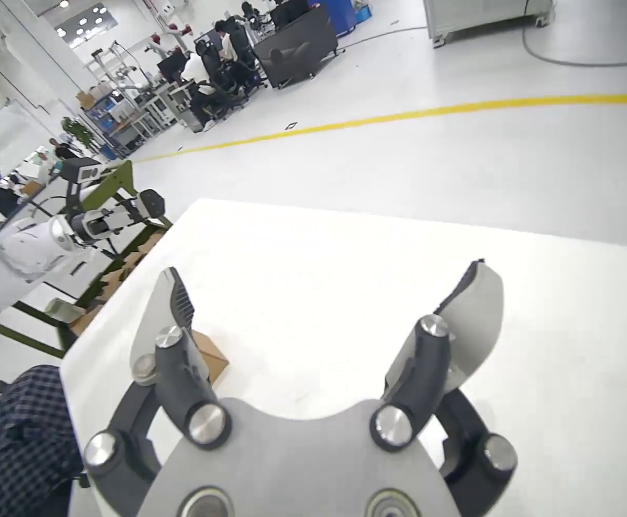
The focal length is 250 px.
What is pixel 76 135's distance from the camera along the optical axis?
168.56 inches

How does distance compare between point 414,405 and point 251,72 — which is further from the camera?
point 251,72

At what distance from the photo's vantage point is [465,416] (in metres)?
0.079

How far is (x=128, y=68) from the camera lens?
14.396 feet

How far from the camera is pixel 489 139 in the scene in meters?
1.241

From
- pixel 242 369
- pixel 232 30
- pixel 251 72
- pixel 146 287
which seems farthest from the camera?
pixel 251 72

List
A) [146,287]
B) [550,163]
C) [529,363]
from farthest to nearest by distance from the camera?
[550,163] > [146,287] > [529,363]

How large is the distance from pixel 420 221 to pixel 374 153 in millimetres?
1400

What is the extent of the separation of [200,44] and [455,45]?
274.3cm

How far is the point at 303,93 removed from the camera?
111.03 inches

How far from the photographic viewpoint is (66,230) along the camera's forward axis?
0.421 m

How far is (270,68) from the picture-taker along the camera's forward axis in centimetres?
269.5

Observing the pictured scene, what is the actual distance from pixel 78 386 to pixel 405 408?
2.372 ft

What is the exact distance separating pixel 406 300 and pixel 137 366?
0.945ft

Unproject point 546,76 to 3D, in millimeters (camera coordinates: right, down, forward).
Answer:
(1451, -1130, 1348)

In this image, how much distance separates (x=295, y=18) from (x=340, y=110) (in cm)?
124.6

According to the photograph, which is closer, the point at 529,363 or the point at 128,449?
the point at 128,449

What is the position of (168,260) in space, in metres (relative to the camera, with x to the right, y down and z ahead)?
(-0.376, 0.005, 0.624)

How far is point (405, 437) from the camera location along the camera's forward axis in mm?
53

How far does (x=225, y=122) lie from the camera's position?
3.366m

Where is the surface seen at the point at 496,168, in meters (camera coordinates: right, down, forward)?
(0.863, -0.427, 1.116)

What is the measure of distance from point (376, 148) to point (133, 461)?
1806 millimetres

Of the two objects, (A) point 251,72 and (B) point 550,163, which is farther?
(A) point 251,72
